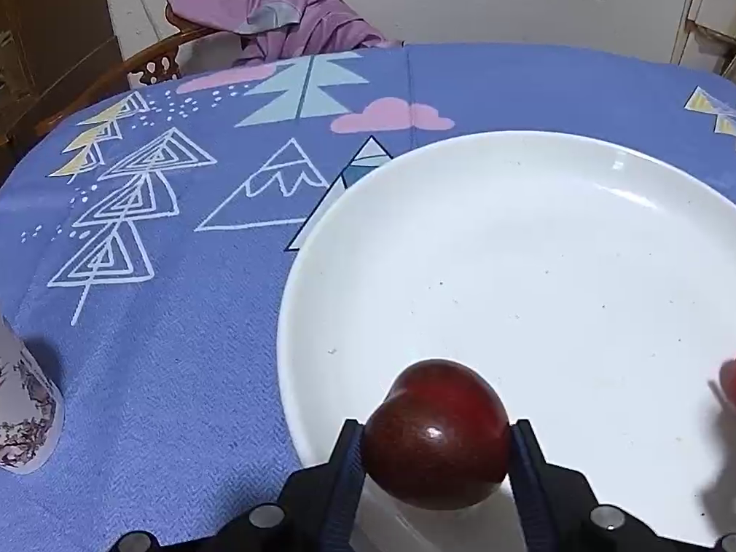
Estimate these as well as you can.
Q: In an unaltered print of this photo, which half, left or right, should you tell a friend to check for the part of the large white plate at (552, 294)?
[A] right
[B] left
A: [A]
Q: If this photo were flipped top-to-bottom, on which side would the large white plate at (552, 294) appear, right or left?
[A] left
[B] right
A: [B]
